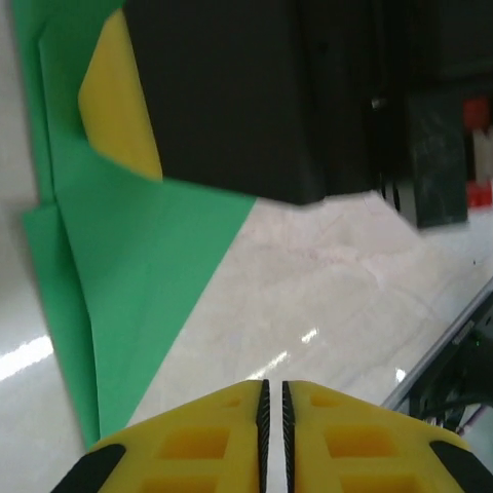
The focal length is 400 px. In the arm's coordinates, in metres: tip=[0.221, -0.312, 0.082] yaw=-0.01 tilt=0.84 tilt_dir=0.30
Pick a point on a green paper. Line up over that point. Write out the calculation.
Green paper: pixel (58, 279)
Where the gripper would land: (132, 321)
Offset right in the image ≈ -0.022 m
Offset up in the image ≈ 0.021 m
Image right, in the arm's axes = (cos(yaw), sin(yaw)) = (cos(-0.01), sin(-0.01)) = (1.000, -0.010)
Image up, in the arm's axes = (-sin(yaw), cos(yaw)) = (0.010, 1.000)
Move = offset right × image right + offset up × image up = -0.022 × (1.000, -0.010) + 0.021 × (0.010, 1.000) = (-0.022, 0.021) m
New position = tip + move = (0.221, -0.312) + (-0.022, 0.021) = (0.199, -0.291) m
Length of the move = √((-0.022)² + 0.021²) = 0.030 m
Already lined up (within 0.02 m)? 0.030 ≥ 0.02, so no
